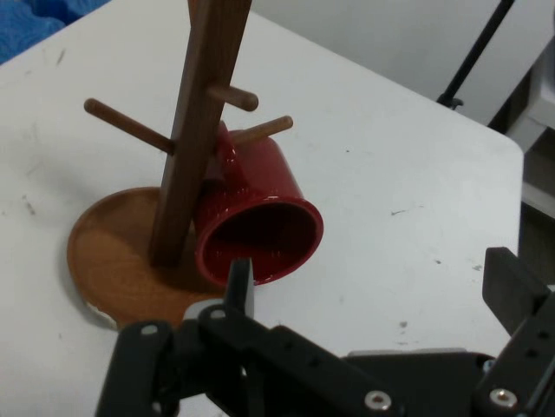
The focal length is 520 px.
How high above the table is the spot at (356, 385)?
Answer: 29.8 cm
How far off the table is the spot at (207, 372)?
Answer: 25.7 cm
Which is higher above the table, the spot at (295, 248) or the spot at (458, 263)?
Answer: The spot at (295, 248)
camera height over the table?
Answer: 38.4 cm
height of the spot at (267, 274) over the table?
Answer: 4.7 cm
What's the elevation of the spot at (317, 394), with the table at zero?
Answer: 29.4 cm
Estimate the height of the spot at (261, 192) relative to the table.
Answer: 12.8 cm
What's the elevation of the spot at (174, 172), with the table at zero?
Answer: 12.5 cm
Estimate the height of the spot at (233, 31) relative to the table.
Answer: 23.5 cm
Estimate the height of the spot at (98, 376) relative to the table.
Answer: 0.0 cm
